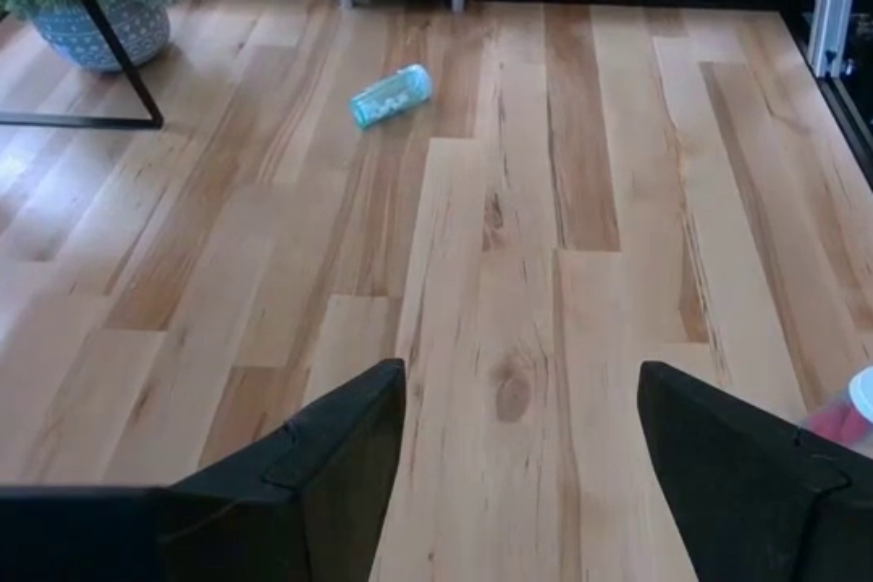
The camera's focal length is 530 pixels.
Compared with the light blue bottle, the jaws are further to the right in the image.
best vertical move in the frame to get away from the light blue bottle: down
